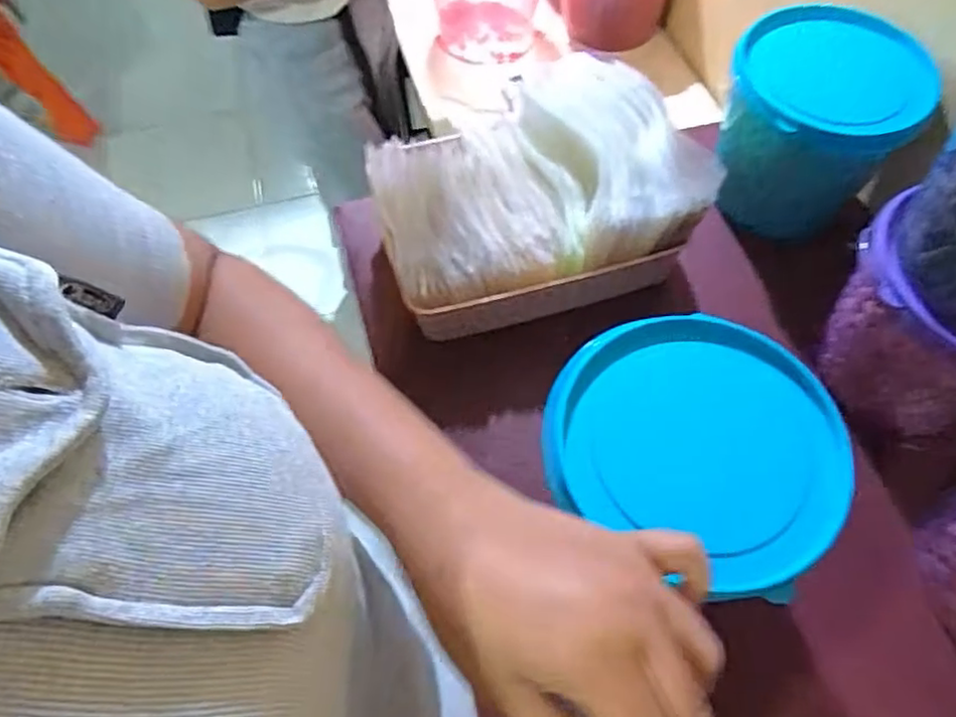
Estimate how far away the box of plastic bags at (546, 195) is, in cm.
71.2
